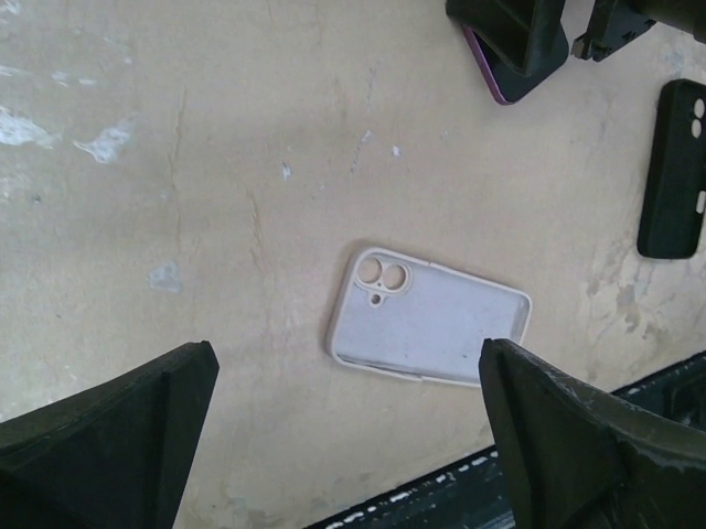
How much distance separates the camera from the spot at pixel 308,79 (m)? Roughly 0.262 m.
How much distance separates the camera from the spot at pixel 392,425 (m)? Roughly 0.322 m.
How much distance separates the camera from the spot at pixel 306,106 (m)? Roughly 0.264 m.
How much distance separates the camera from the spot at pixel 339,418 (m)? Roughly 0.304 m.
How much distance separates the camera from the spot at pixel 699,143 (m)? Roughly 0.411 m.
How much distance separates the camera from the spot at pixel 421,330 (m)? Roughly 0.318 m.
